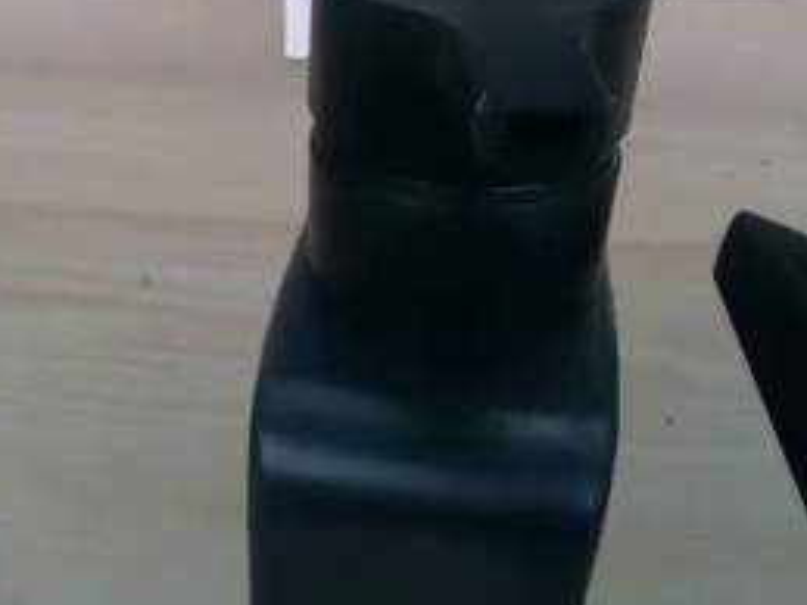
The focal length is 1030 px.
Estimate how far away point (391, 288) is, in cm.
9.7
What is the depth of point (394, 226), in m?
0.093
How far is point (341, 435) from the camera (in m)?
0.096
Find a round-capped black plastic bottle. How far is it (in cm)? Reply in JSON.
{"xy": [468, 48], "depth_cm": 8.1}
